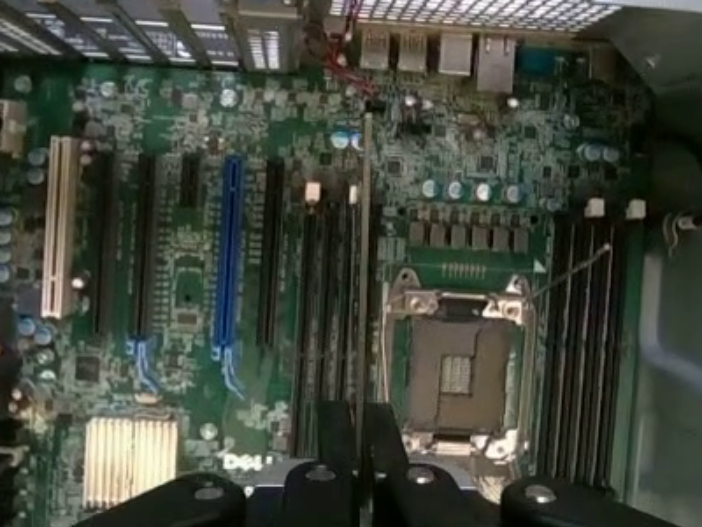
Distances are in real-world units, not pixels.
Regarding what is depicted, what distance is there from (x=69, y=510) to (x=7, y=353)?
10.5 centimetres

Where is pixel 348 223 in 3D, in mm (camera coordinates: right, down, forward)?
(-2, -20, 338)

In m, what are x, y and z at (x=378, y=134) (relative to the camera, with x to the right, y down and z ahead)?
(0.013, -0.064, 0.338)

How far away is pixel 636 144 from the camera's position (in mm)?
352

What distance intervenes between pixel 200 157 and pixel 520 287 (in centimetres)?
17.1

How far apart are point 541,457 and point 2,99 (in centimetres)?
32.1

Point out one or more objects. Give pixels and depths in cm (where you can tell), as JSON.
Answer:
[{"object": "processor socket", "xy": [453, 369], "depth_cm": 35.2}, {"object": "ram", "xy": [365, 257]}]

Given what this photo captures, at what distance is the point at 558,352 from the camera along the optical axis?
0.357 m

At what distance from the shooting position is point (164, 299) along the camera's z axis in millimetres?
337

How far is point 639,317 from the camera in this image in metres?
0.359

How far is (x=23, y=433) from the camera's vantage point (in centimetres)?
33.6

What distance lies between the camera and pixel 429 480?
11.2cm

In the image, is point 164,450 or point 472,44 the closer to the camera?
point 472,44

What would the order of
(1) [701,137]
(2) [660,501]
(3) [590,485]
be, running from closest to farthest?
1. (1) [701,137]
2. (2) [660,501]
3. (3) [590,485]

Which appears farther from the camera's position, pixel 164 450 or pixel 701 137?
pixel 164 450

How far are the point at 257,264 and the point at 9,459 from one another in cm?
15.1

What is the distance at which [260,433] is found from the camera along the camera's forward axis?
1.141 ft

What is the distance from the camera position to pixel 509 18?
28.6cm
